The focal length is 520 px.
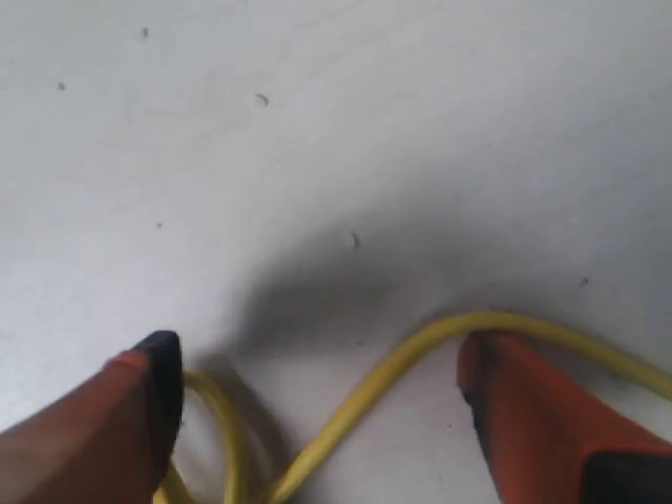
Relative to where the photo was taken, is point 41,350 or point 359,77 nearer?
point 359,77

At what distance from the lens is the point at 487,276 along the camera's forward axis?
126 millimetres

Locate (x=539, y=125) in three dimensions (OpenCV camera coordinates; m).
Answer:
(0.048, -0.024, 0.122)

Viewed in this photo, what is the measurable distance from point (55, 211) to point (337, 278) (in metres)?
0.08

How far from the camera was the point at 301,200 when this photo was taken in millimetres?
132

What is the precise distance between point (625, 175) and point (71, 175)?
0.14 meters

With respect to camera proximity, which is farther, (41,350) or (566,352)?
(41,350)

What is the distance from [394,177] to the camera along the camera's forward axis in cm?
12.8

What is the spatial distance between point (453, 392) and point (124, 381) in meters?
0.08

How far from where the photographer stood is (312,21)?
0.422ft

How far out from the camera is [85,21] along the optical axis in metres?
0.14

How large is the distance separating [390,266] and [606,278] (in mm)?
50

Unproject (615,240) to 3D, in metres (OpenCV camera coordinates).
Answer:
(0.065, 0.003, 0.121)

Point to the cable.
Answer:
(399, 368)

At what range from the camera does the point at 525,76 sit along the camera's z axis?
12.1cm

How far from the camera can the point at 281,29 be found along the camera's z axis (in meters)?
0.13

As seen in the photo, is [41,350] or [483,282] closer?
[483,282]

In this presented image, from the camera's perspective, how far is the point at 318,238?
0.13 m
